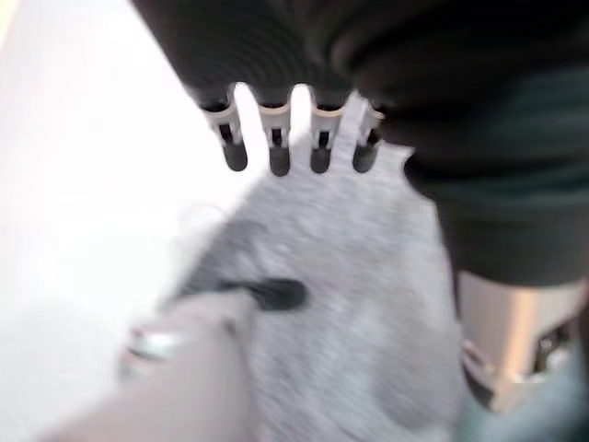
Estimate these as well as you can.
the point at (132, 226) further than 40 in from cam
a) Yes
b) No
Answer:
b
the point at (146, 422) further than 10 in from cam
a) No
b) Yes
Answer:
a
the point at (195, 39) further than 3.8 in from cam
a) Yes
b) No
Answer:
b
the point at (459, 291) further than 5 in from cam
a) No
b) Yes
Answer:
a
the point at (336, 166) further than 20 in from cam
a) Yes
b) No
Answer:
a
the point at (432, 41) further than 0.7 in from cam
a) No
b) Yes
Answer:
b
